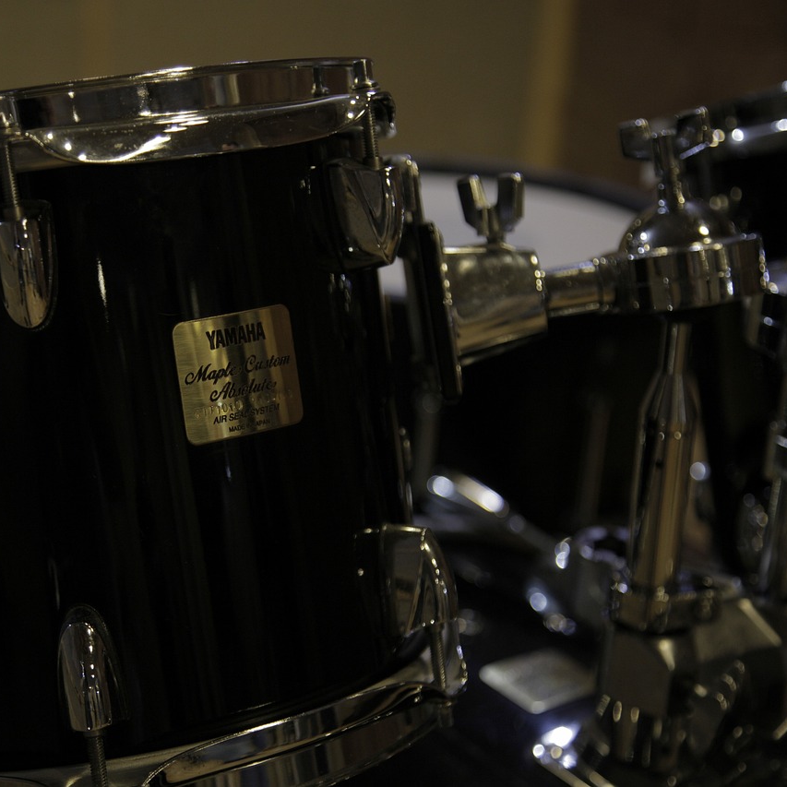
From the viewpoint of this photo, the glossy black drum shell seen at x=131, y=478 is 49.7cm away.
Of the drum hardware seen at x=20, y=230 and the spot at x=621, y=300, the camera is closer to the drum hardware seen at x=20, y=230.
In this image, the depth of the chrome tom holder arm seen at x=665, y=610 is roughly 63.1cm.
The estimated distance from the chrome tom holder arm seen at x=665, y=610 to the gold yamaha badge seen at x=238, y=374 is 24.7cm.
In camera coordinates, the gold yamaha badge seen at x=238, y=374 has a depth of 50.4cm.
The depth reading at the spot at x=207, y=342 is 49.9cm.
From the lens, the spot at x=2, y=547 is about 49.7cm away.
